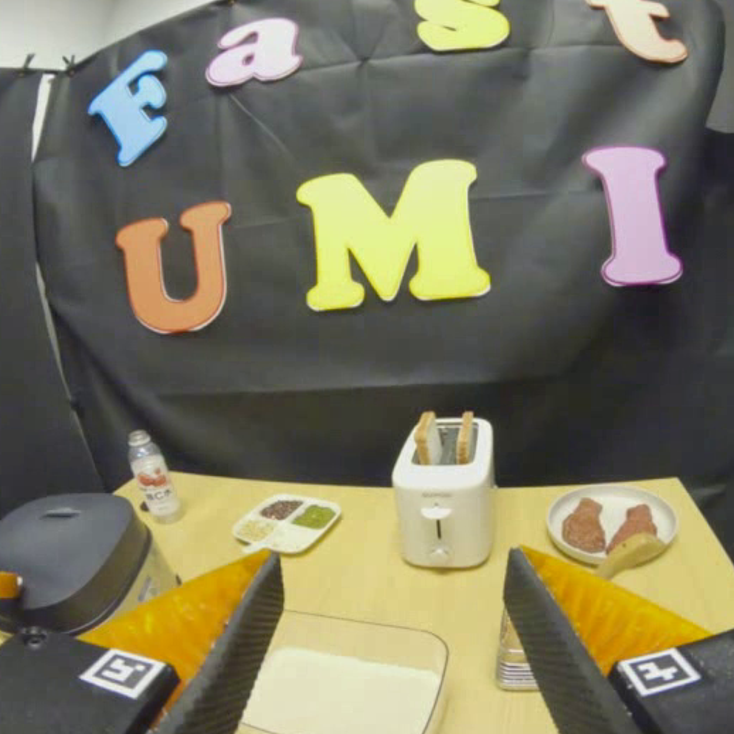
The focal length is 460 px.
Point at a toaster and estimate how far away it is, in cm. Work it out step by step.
Location: (447, 488)
Opposite edges: (394, 493), (492, 493)
Size in the image = 492 - 394 = 98 px
Real size ≈ 12.3 cm
Distance from the camera = focal length × real size / size in the image = 460 × 12.3 / 98 = 57.7 cm
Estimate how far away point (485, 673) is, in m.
0.38
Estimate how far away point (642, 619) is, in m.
0.09
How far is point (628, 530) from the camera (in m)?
0.56
